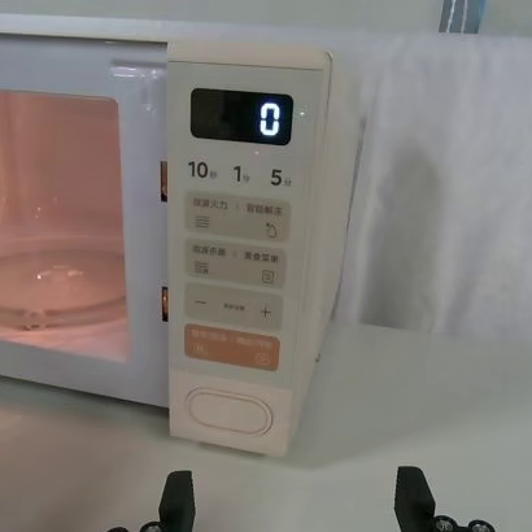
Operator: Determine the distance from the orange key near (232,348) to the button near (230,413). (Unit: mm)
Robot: 47 mm
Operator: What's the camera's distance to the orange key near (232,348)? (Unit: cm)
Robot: 30.6 cm
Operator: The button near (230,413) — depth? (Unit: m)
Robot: 0.326 m
